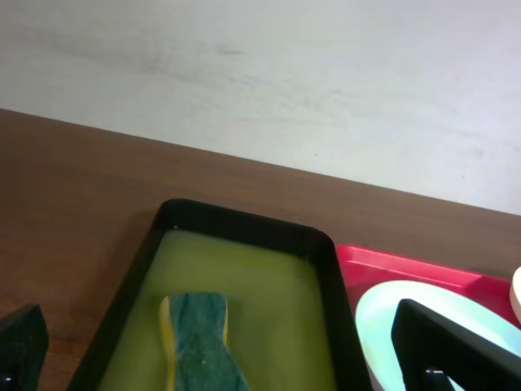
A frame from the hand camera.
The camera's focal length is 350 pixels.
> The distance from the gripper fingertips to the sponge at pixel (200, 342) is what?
18.7 cm
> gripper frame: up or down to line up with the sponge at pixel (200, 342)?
down
